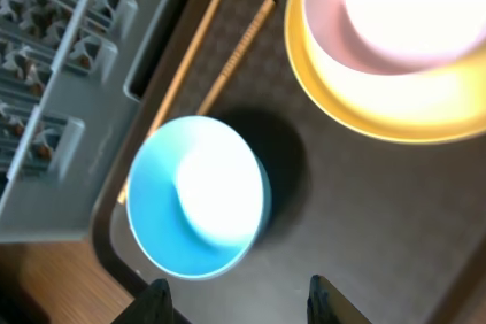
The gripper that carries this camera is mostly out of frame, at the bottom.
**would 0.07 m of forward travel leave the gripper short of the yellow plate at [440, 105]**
yes

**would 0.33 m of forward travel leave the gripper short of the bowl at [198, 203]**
no

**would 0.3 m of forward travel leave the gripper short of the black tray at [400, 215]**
no

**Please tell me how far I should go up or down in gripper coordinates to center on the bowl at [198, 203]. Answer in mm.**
down: 87 mm

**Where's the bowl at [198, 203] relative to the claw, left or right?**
left

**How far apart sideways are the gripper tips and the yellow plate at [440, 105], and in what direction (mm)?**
right: 135 mm

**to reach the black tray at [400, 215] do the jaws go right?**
yes

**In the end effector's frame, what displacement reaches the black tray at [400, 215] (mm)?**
right: 114 mm, down: 61 mm, forward: 148 mm

